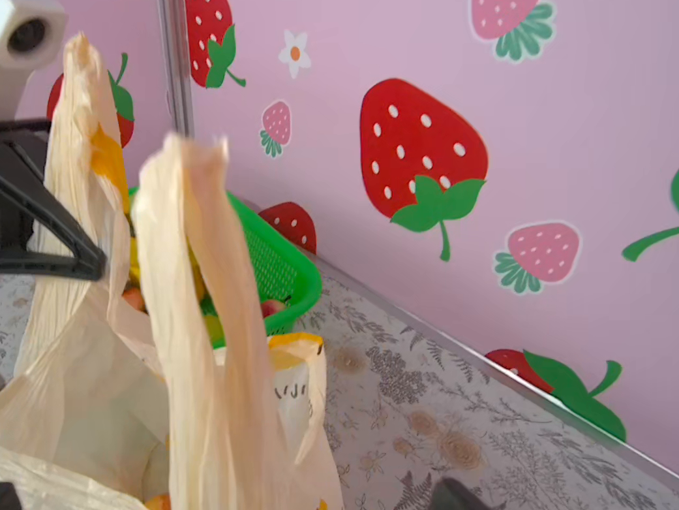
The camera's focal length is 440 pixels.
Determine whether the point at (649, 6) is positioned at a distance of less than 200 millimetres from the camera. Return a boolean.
False
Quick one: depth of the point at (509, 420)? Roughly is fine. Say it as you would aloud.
Five hundred forty-four millimetres.
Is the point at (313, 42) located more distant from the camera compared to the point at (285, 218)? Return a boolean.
False
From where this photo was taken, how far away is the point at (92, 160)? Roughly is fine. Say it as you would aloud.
One hundred seventy-six millimetres.
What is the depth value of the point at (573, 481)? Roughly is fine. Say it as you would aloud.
Four hundred ninety-nine millimetres.
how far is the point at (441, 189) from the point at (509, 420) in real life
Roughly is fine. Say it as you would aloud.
Two hundred fifty-seven millimetres.
